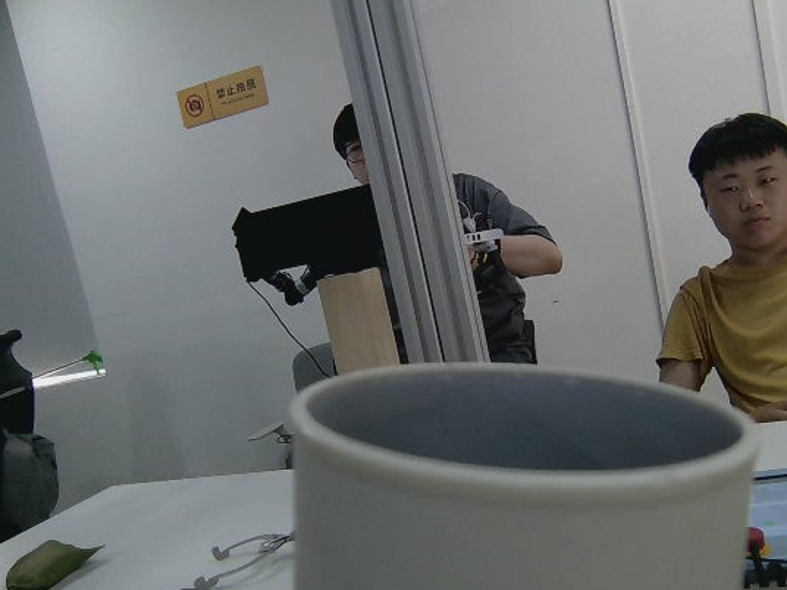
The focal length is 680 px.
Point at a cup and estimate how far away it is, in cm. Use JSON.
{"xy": [505, 520], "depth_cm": 8.0}
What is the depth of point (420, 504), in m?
0.085
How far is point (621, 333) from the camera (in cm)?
242.2
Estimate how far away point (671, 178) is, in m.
2.287
